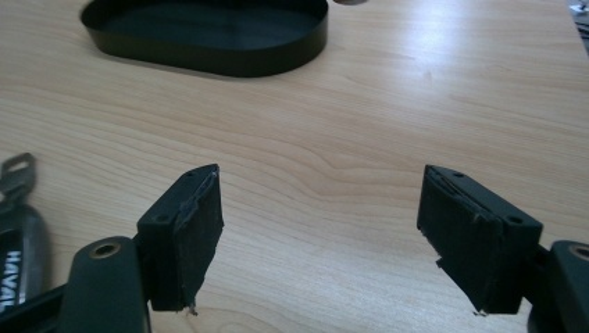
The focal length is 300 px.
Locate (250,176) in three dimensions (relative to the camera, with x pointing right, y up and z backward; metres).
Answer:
(-0.031, -0.008, -0.214)

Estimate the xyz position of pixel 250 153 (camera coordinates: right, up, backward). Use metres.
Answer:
(-0.033, 0.010, -0.229)

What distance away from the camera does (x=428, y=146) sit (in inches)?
8.82

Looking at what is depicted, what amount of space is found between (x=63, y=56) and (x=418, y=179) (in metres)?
0.400

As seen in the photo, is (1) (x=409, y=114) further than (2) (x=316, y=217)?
Yes

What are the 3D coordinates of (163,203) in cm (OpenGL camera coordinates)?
(-3.2, -0.9, -7.4)

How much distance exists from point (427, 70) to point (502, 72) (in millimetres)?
67

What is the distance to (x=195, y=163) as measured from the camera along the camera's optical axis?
225 mm

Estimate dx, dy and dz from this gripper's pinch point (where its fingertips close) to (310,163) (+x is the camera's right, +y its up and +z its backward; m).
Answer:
(0.003, 0.009, -0.107)

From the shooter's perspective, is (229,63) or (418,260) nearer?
(418,260)

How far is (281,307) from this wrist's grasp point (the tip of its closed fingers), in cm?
8.3

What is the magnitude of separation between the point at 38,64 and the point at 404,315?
43.1cm

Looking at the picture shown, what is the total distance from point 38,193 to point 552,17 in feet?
1.706

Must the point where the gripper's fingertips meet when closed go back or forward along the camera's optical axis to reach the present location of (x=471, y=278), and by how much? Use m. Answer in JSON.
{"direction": "back", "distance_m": 0.038}

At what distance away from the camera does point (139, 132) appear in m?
0.251

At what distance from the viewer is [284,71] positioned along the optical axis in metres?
0.293

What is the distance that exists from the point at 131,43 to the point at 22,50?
0.161 m

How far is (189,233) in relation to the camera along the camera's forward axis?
7.3 cm

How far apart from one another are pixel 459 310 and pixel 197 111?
0.235 m

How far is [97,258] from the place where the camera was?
62mm

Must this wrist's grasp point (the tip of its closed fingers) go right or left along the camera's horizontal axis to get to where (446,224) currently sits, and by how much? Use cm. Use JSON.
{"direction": "right", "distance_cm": 3.4}

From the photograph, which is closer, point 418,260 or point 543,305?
point 543,305

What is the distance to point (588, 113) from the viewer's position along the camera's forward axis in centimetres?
23.7

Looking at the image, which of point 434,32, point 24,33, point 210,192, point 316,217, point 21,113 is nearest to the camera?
point 210,192

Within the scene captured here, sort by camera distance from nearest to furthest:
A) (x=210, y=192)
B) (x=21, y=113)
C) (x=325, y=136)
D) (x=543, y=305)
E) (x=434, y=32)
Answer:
(x=543, y=305) → (x=210, y=192) → (x=325, y=136) → (x=21, y=113) → (x=434, y=32)

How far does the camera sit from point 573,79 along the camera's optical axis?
0.264m

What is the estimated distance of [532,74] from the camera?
27.2 centimetres
